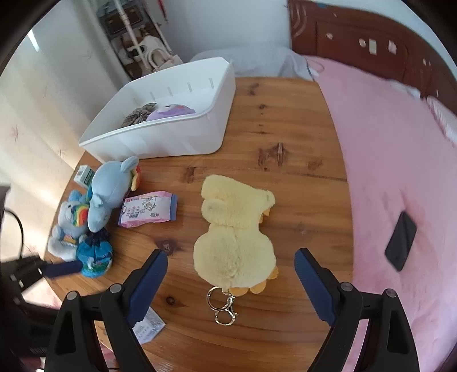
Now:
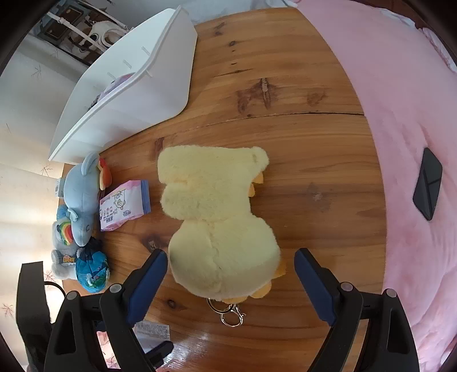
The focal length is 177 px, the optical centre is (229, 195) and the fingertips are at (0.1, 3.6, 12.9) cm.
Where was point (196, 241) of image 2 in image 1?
[225, 237]
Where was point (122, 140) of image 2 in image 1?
[157, 157]
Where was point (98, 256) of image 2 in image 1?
[106, 245]
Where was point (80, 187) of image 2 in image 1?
[114, 180]
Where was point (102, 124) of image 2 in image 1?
[151, 137]
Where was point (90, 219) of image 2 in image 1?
[109, 211]
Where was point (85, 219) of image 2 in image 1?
[106, 210]
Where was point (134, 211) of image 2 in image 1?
[162, 215]
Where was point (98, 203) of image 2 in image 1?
[122, 200]
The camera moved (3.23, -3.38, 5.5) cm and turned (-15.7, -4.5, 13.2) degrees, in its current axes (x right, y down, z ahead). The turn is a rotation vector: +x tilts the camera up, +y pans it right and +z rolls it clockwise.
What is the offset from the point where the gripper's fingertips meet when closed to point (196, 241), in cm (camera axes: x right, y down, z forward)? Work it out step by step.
In image 1: (225, 237)
Lens distortion: small
With the camera's turn undone = (225, 237) rotated by (15.7, 4.5, -13.2) degrees = (243, 186)
Parallax in y = 186 - 241 = -55 px
Pixels from centre = 186 - 195 = -9 px
Depth = (focal length * move down - pixels from centre * move ahead) / parallax = (177 * (-3.38) - (-9) * 5.5) / (-55) = (-598.26 - (-49.5)) / (-55) = -548.76 / (-55) = 10.0 cm
Right of the camera = (x - centre x) * depth / focal length = (196 - 229) * 10.0 / 177 = -1.9 cm
Down from the camera = (y - centre y) * depth / focal length = (241 - 195) * 10.0 / 177 = 2.6 cm
Offset = (right, down, depth) - fingertips = (-1.9, 2.6, 10.0) - (0.1, 3.6, 12.9) = (-2.0, -1.0, -2.9) cm
If I closed now, would that point be between the fingertips? maybe
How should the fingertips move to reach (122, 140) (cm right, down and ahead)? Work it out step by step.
In image 1: (157, 157)
Lens distortion: too large to triangulate
Depth by eye: about 23.0 cm
Right of the camera: about -16.7 cm
Down from the camera: about -8.6 cm
Offset = (right, down, depth) - fingertips = (-16.7, -8.6, 23.0) - (0.1, 3.6, 12.9) = (-16.8, -12.2, 10.1) cm
If I closed now, would that point be between the fingertips? no
